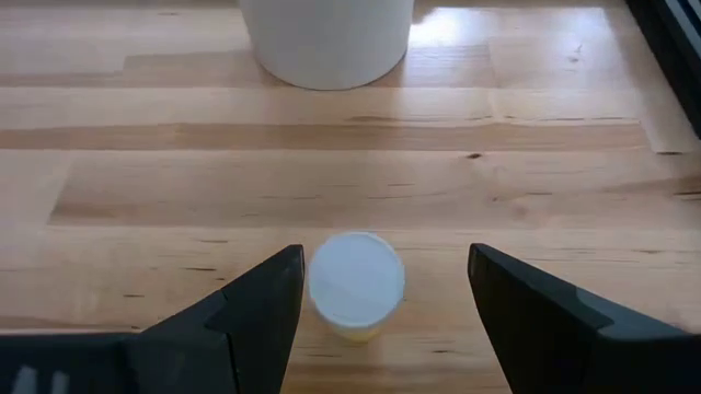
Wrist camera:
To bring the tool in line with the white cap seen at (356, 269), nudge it left.
